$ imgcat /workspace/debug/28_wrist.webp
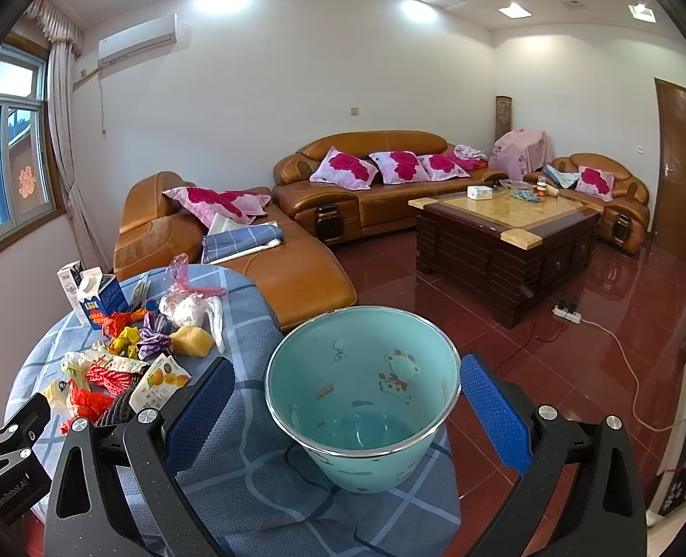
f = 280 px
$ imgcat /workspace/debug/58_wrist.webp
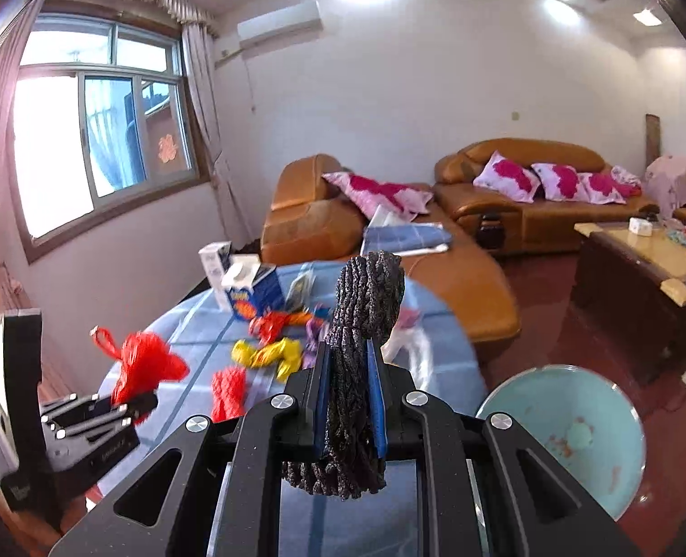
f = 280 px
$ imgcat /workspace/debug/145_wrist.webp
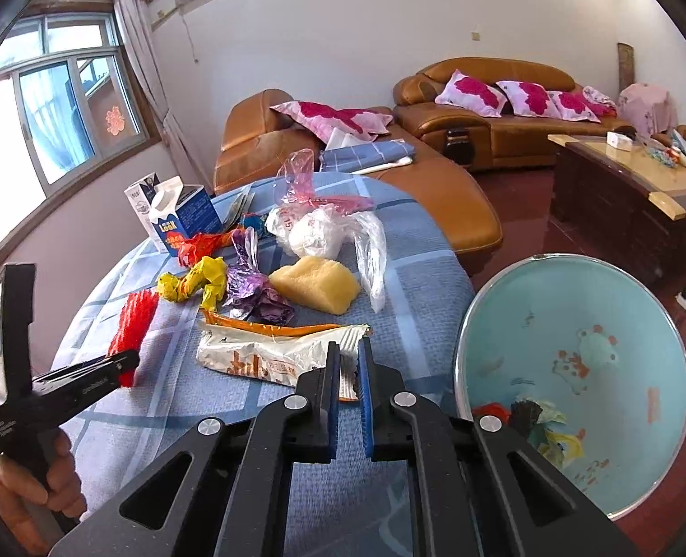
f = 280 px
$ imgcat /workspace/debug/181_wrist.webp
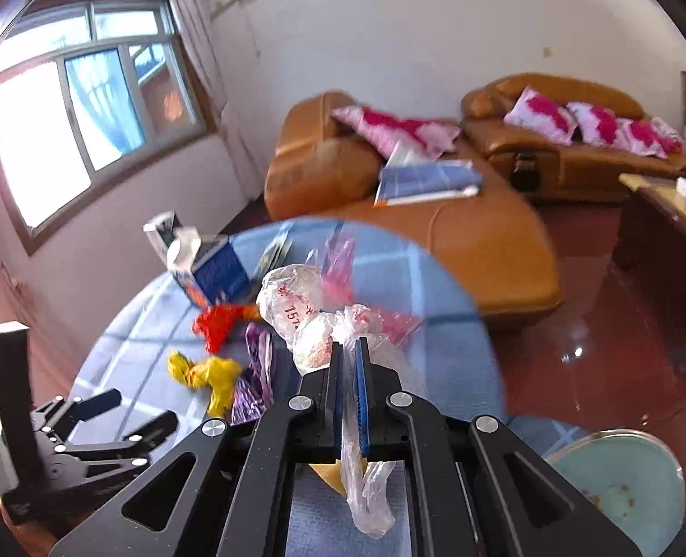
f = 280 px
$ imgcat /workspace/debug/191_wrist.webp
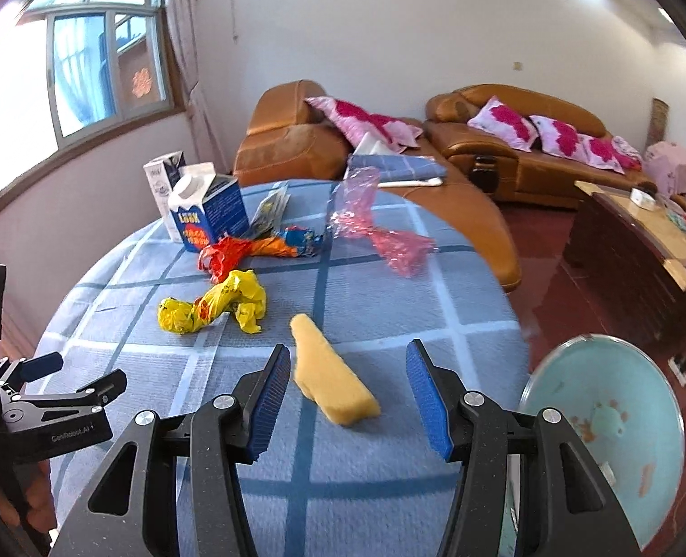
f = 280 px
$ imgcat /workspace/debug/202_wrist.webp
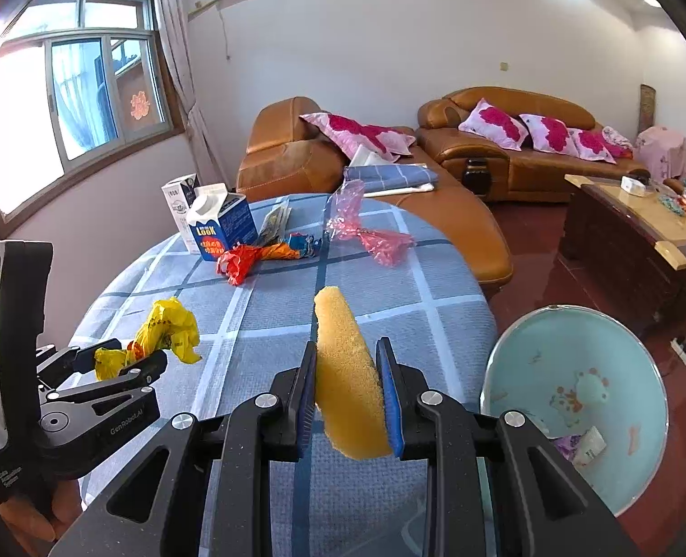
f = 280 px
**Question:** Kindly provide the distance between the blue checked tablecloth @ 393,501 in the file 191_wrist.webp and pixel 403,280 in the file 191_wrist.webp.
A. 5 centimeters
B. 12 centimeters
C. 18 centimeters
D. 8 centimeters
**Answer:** C

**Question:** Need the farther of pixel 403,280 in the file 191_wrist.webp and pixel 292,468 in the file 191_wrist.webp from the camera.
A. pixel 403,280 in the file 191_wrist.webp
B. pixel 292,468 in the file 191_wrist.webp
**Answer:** A

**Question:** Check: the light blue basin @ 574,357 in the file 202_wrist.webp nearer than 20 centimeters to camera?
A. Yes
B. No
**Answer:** B

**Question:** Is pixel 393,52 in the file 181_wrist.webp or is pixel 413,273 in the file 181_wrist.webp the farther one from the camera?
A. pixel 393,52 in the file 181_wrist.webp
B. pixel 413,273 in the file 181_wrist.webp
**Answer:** A

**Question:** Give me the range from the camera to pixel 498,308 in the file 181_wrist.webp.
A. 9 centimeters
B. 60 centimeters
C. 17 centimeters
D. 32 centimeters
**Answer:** B

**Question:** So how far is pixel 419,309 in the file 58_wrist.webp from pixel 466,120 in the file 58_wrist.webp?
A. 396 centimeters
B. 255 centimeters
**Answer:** B

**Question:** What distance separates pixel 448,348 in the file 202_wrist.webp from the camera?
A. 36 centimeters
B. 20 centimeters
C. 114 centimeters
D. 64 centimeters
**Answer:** B

